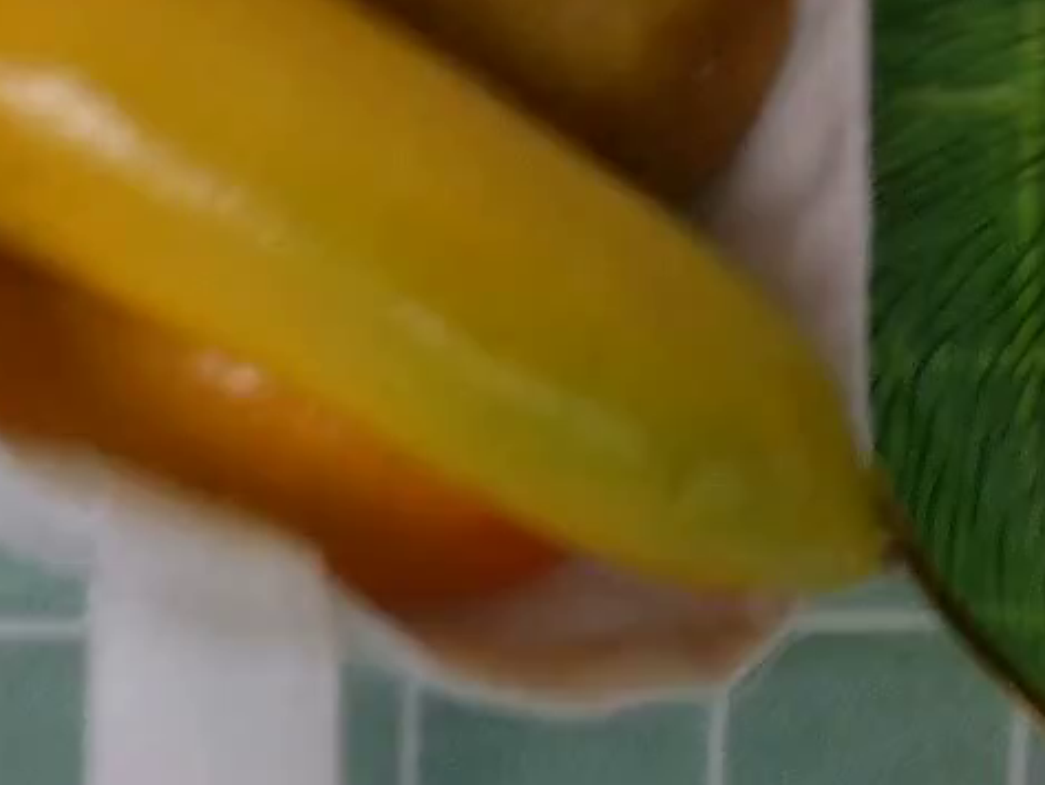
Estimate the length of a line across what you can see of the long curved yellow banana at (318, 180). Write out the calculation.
Actual span ≈ 3.6 cm
Opposite edges: (230, 351), (396, 31)
Span in pixels = √((396 - 230)² + (351 - 31)²) = 360 px
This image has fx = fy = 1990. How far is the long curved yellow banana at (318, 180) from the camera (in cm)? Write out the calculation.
Depth = focal length · actual span / span in pixels = 1990 · 3.6 / 360 = 19.9 cm
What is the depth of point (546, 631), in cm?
23.1
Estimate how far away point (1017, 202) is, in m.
0.308
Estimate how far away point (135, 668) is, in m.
0.199
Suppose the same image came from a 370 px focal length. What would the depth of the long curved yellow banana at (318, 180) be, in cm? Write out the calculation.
Depth = focal length · actual span / span in pixels = 370 · 3.6 / 360 = 3.7 cm
